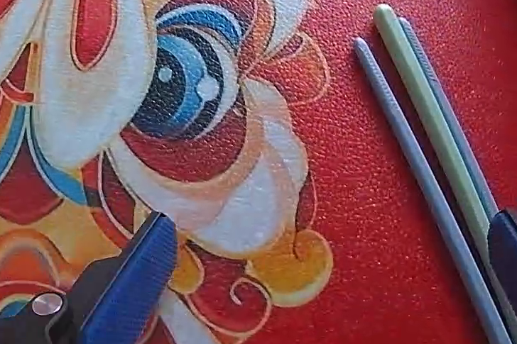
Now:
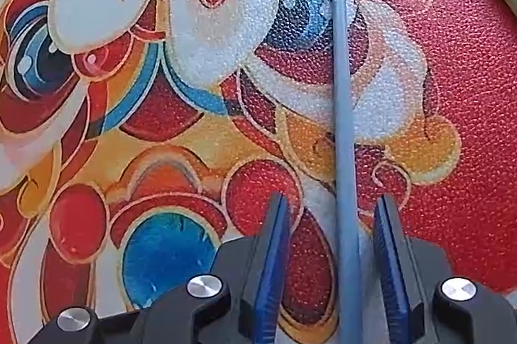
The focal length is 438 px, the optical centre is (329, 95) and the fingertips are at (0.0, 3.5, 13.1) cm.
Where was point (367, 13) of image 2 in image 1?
[250, 97]
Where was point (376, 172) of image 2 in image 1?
[234, 289]
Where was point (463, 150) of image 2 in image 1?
[334, 272]
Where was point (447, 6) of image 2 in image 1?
[345, 94]
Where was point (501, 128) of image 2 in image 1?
[381, 249]
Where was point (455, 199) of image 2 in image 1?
[318, 323]
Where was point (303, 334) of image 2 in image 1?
out of view
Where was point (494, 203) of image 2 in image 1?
[361, 330]
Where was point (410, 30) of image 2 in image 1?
[295, 122]
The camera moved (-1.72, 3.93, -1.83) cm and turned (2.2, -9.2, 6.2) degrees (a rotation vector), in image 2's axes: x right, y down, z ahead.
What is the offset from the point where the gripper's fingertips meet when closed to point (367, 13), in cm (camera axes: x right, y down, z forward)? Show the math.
In image 1: (250, 97)
Lens distortion: small
Without the rotation = (250, 97) rotated by (-2.2, 9.2, -6.2) degrees = (323, 118)
Shift in y = 118 - 13 = 105 px
Pixels from centre = 118 - 95 = 23 px
Depth = (focal length × move down - pixels from centre × move ahead) / shift = (438 × 3.93 - 23 × (-1.83)) / 105 = (1721.34 - (-42.09)) / 105 = 1763.43 / 105 = 16.8 cm
Right of the camera = (x - centre x) × depth / focal length = (367 - 329) × 16.8 / 438 = 1.5 cm
Down from the camera = (y - centre y) × depth / focal length = (13 - 95) × 16.8 / 438 = -3.1 cm
From the fingertips = (right, down, depth) - fingertips = (1.5, -3.1, 16.8) - (0.0, 3.5, 13.1) = (1.5, -6.6, 3.7) cm
If I closed now, would that point be between the fingertips? no
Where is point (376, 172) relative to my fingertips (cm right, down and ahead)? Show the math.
In image 1: (234, 289)
Lens distortion: too large to triangulate
Depth ≈ 13.7 cm
Right of the camera = (x - centre x) × depth / focal length = (376 - 329) × 13.7 / 438 = 1.5 cm
Down from the camera = (y - centre y) × depth / focal length = (172 - 95) × 13.7 / 438 = 2.4 cm
From the fingertips = (right, down, depth) - fingertips = (1.5, 2.4, 13.7) - (0.0, 3.5, 13.1) = (1.5, -1.1, 0.6) cm
If I closed now, would that point be between the fingertips? maybe
